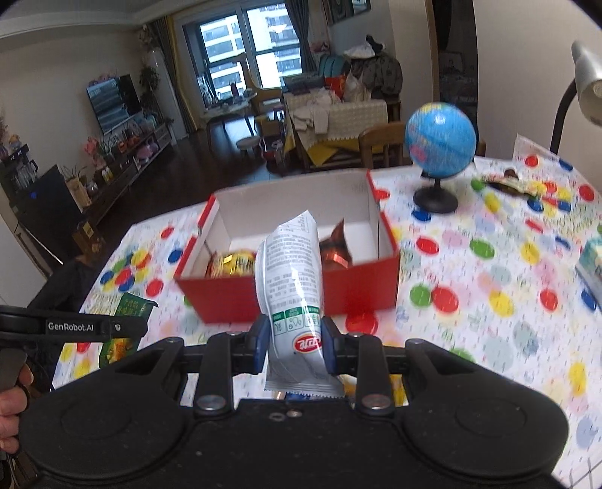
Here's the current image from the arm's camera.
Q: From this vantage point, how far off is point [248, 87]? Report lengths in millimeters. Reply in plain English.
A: The distance from the camera to point [248, 87] is 3819mm.
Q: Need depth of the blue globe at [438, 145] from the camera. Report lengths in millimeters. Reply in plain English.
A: The blue globe at [438, 145] has a depth from the camera of 388mm.
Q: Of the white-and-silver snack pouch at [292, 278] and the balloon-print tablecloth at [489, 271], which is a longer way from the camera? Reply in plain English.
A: As for the white-and-silver snack pouch at [292, 278] and the balloon-print tablecloth at [489, 271], the farther away is the balloon-print tablecloth.
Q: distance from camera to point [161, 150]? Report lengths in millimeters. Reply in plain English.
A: From the lens, point [161, 150] is about 3521mm away.
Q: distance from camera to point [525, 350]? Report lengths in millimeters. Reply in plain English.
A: The distance from the camera to point [525, 350] comes out to 262mm.
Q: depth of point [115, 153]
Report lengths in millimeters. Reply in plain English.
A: The estimated depth of point [115, 153] from the camera is 2687mm.
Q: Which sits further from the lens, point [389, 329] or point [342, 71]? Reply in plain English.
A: Between point [342, 71] and point [389, 329], the greater distance from the camera belongs to point [342, 71].
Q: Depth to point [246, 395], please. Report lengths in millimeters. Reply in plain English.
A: The depth at point [246, 395] is 309mm.
